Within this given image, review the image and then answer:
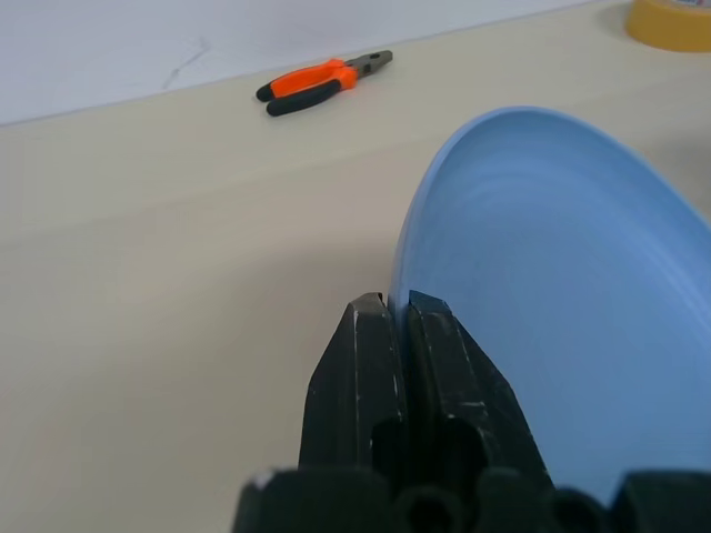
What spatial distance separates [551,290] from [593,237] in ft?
0.140

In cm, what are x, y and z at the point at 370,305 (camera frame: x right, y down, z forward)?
(0.3, 0.7, 8.5)

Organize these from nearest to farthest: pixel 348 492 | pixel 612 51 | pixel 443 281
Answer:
1. pixel 348 492
2. pixel 443 281
3. pixel 612 51

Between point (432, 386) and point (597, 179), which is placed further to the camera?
point (597, 179)

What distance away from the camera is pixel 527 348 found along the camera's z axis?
0.449ft

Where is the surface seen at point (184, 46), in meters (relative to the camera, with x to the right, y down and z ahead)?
(-0.177, -0.237, 0.456)

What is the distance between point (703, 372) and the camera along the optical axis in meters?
0.175

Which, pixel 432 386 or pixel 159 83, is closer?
pixel 432 386

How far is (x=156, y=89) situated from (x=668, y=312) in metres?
0.505

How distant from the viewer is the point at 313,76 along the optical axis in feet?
1.413

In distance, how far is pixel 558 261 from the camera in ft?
0.536

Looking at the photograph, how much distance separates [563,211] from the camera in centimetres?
17.4

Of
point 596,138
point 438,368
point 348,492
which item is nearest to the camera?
point 348,492

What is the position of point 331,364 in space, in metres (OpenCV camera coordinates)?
(-0.004, 0.016, 0.074)

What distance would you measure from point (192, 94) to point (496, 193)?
41.1 cm

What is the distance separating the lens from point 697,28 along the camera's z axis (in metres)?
0.434

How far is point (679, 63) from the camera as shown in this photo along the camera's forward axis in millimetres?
436

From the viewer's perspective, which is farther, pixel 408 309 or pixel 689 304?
pixel 689 304

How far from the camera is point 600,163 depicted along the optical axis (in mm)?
187

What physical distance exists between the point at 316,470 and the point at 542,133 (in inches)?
6.63

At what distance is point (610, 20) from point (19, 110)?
66.2 centimetres

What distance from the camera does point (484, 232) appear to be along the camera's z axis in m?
0.147

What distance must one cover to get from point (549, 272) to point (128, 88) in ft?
1.586
